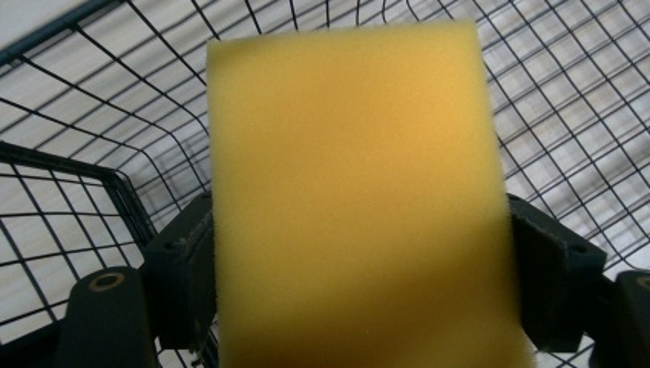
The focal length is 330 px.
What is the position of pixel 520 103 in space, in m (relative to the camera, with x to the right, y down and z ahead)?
(0.084, -0.035, 0.143)

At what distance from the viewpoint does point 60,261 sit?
0.143 m

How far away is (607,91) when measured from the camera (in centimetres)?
14.2

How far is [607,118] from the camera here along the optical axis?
141mm

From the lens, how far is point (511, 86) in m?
0.143

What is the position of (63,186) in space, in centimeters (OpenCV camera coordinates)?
(-11.4, 0.1, 14.4)

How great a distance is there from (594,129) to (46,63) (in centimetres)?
24.7

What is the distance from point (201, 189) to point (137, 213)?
29 mm

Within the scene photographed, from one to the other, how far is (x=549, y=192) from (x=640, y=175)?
3.9cm

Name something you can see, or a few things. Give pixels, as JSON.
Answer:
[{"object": "yellow sponge", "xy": [353, 201]}]

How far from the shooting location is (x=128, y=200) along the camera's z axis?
141mm

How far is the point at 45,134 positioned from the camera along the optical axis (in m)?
0.149

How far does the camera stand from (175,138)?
14.4 centimetres

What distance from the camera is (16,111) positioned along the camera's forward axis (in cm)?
15.0
